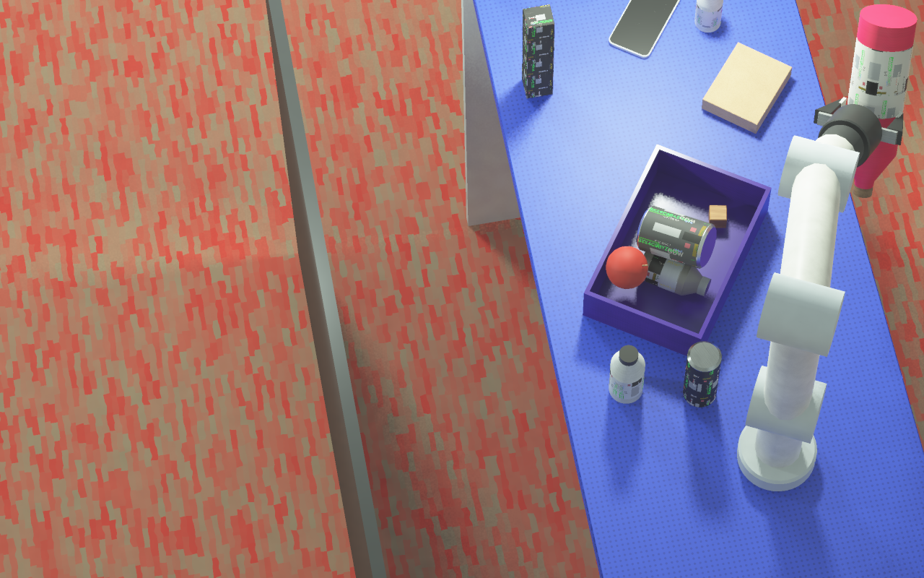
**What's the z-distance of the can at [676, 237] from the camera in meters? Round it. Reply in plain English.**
The camera's distance to the can at [676, 237] comes out to 4.6 m.

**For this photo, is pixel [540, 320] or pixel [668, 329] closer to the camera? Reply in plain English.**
In the comparison between pixel [540, 320] and pixel [668, 329], the closer to the camera is pixel [668, 329].

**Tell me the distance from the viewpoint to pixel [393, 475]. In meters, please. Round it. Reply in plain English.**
The distance between the lens and pixel [393, 475] is 5.5 m.

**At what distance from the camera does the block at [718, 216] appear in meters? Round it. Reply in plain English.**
The camera is separated from the block at [718, 216] by 4.7 m.

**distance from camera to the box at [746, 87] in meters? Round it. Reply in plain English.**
Looking through the camera, the box at [746, 87] is about 4.8 m away.

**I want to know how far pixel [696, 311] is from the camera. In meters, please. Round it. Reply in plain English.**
Looking through the camera, pixel [696, 311] is about 4.7 m away.

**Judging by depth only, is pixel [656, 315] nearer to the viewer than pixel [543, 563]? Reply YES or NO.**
YES

